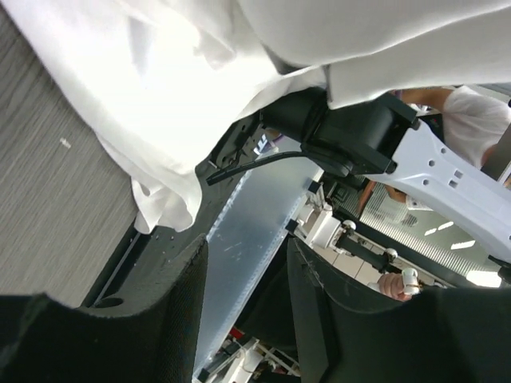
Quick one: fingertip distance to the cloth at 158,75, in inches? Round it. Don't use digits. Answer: Five inches.
